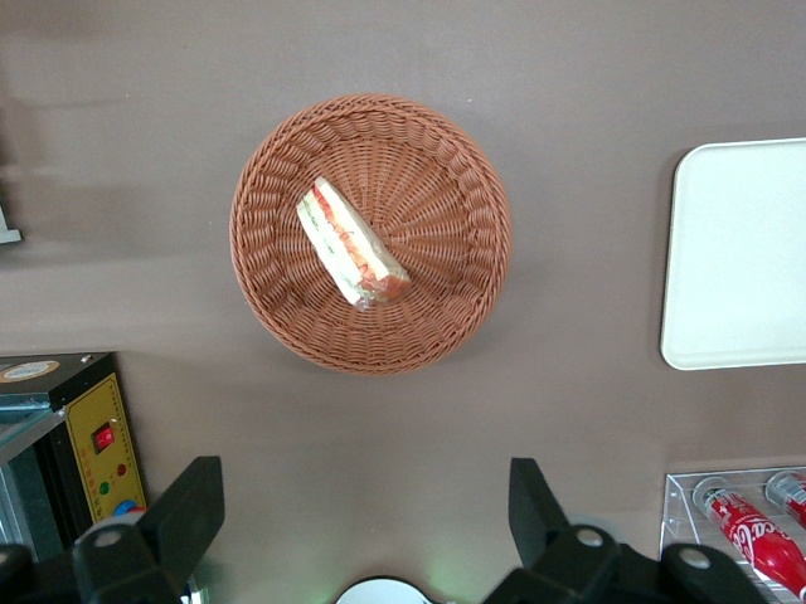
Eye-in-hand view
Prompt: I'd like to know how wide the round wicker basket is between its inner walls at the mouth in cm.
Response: 27.4

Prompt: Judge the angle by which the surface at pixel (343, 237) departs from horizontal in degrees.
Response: 44

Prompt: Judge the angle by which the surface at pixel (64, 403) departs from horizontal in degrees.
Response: 89

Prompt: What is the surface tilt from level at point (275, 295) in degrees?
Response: 58

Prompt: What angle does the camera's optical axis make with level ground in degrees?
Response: 75

